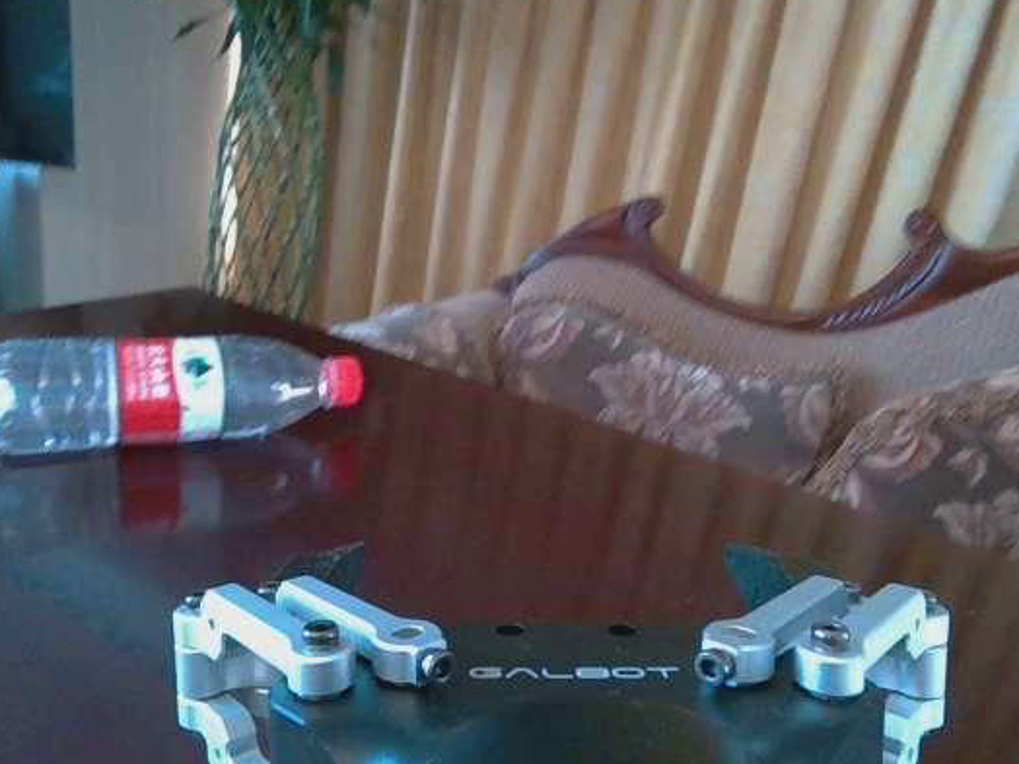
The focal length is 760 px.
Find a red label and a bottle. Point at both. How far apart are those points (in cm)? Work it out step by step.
Red label: pixel (144, 358), depth ~ 42.7 cm
Bottle: pixel (59, 395), depth ~ 40.1 cm
Offset in the image plane ~ 3.9 cm
Depth offset = 42.7 - 40.1 = 2.6 cm
Straight-line distance = sqrt(offset in the image plane**2 + depth offset**2) = sqrt(3.9**2 + 2.6**2) = 4.7 cm
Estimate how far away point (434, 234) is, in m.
2.548
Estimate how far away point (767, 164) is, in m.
2.071
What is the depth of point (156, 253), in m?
2.773
